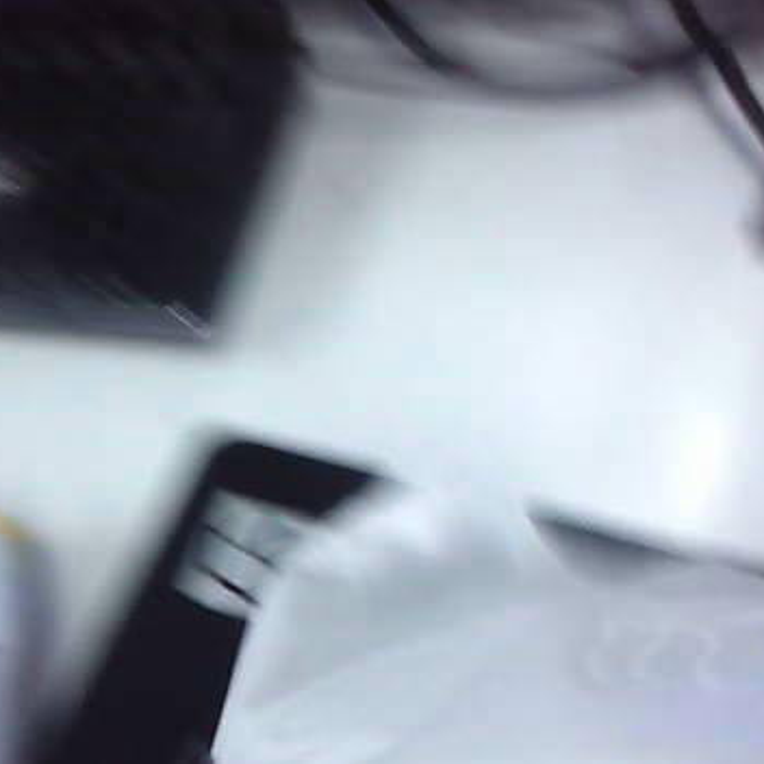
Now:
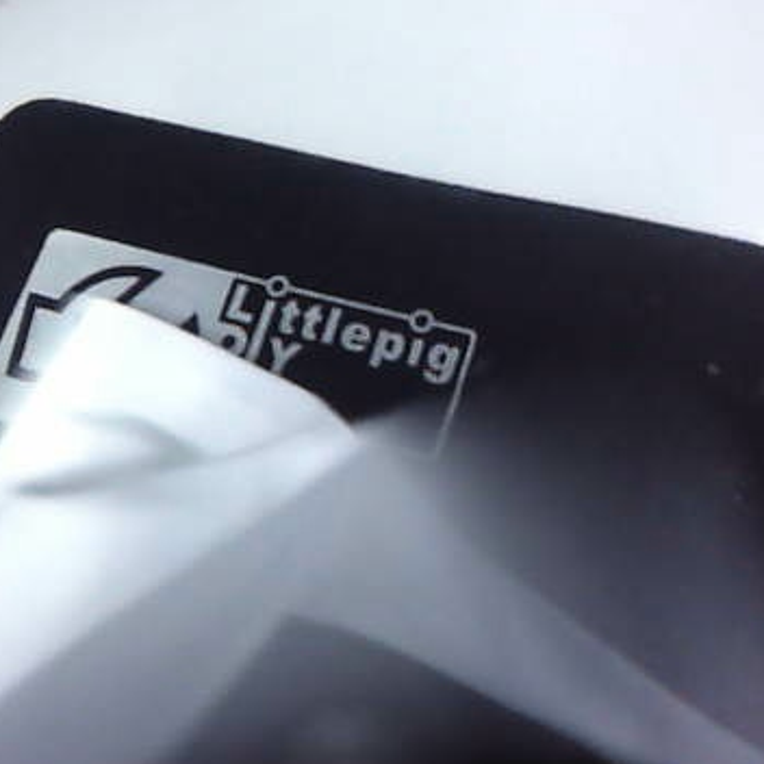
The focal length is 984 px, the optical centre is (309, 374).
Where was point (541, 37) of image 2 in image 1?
[497, 411]
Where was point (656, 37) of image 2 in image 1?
[556, 416]
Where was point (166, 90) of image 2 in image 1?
[295, 426]
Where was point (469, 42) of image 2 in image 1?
[460, 411]
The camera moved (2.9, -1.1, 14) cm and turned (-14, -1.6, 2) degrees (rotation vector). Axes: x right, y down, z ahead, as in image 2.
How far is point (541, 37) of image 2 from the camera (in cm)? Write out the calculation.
Match in image 1: (497, 411)
Lens distortion: small
Without the rotation = (497, 411) rotated by (14, 1.6, -2) degrees = (527, 160)
Disparity in y = 160 - 37 = 123 px
Pixels from centre = 160 - 374 = -214 px
Depth = (focal length · move down - pixels from centre · move ahead) / disparity = (984 · (-1.1) - (-214) · 14) / 123 = (-1082.4 - (-2996)) / 123 = 1913.6 / 123 = 15.6 cm
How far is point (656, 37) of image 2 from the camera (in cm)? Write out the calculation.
Match in image 1: (556, 416)
Lens distortion: small
Without the rotation = (556, 416) rotated by (14, 1.6, -2) degrees = (588, 163)
Disparity in y = 163 - 37 = 126 px
Pixels from centre = 163 - 374 = -211 px
Depth = (focal length · move down - pixels from centre · move ahead) / disparity = (984 · (-1.1) - (-211) · 14) / 126 = (-1082.4 - (-2954)) / 126 = 1871.6 / 126 = 14.9 cm
